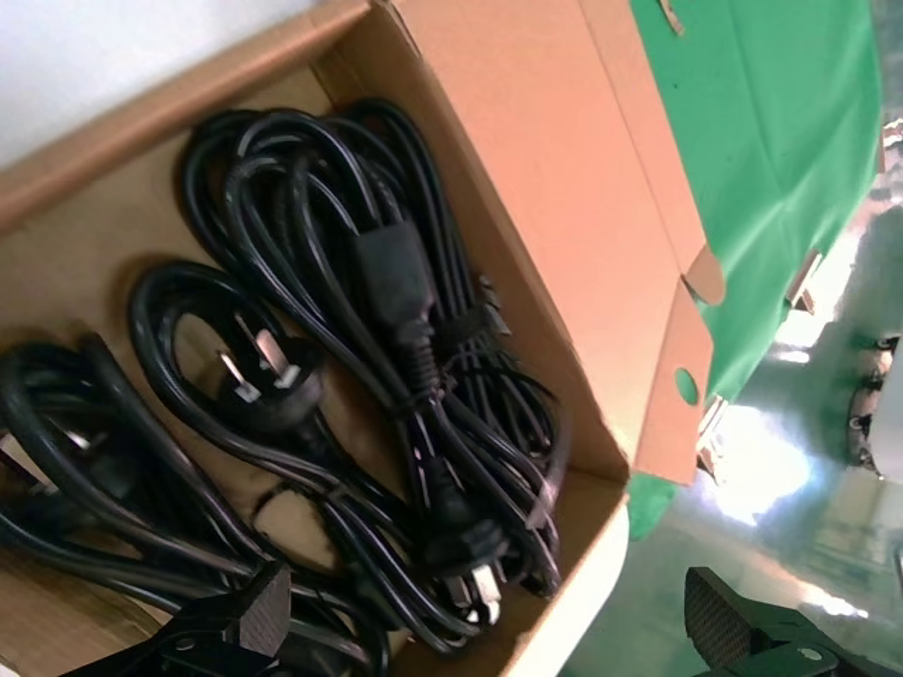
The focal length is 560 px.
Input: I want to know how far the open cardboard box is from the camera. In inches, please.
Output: 10.2
